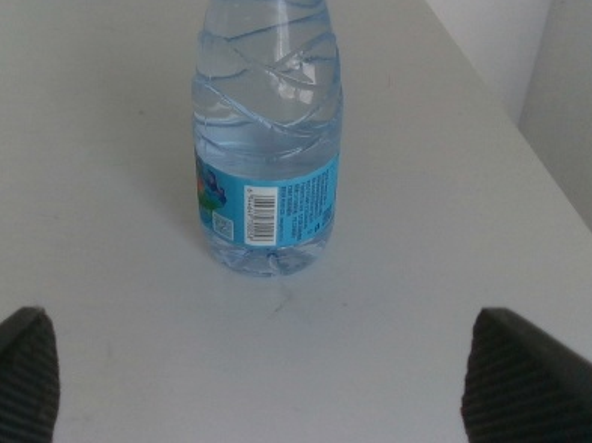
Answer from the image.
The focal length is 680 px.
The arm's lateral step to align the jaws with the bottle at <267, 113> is 0.3in to the right.
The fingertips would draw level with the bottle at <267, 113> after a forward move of 6.2in.
